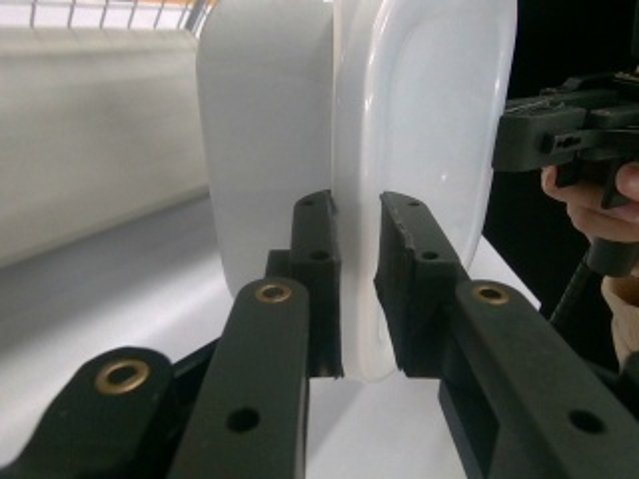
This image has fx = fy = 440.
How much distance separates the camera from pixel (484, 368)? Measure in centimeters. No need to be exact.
6 cm.
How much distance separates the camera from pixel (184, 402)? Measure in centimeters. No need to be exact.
7 cm.
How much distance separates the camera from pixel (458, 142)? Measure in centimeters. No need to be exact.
17 cm.
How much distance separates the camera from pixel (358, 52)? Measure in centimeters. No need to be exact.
11 cm.
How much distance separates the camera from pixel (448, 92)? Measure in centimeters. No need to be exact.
16 cm.
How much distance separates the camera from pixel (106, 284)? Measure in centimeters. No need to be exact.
25 cm.
